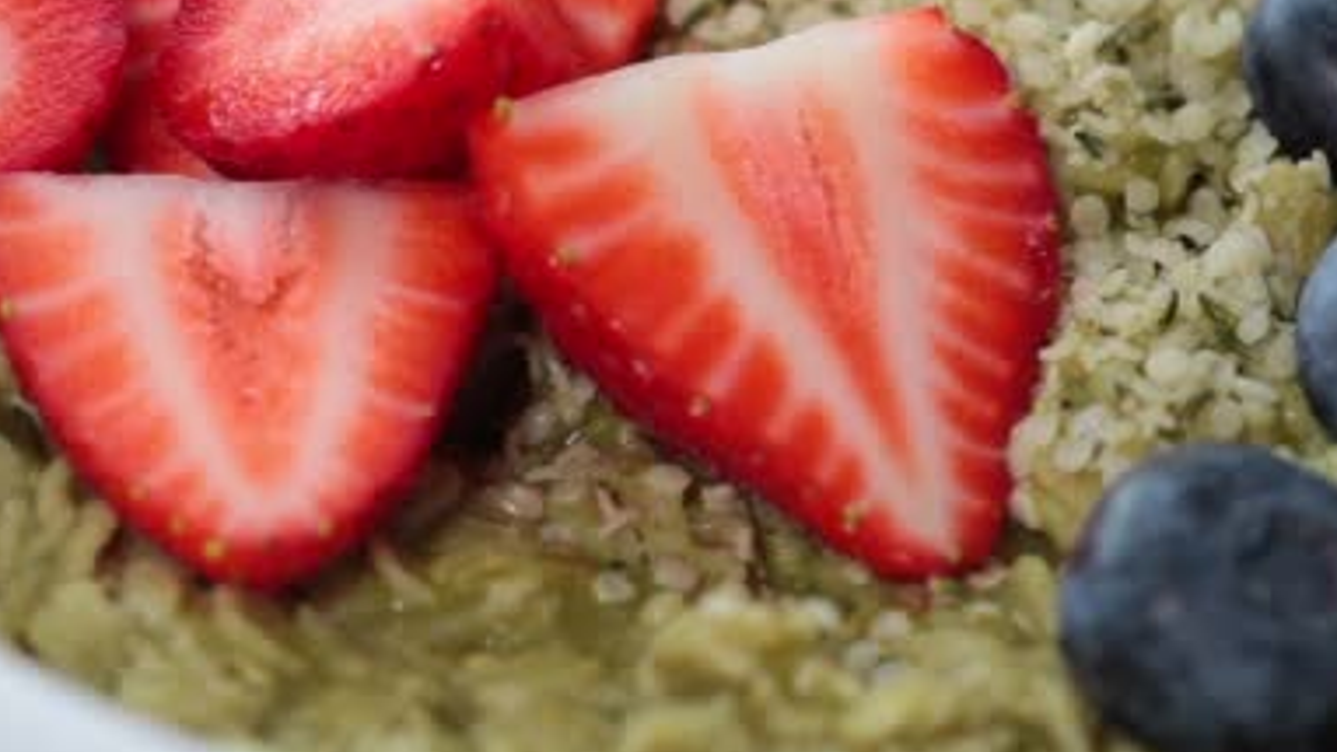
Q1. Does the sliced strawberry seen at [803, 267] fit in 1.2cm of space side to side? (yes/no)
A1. no

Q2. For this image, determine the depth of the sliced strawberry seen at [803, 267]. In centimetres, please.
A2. That's 18.7cm.

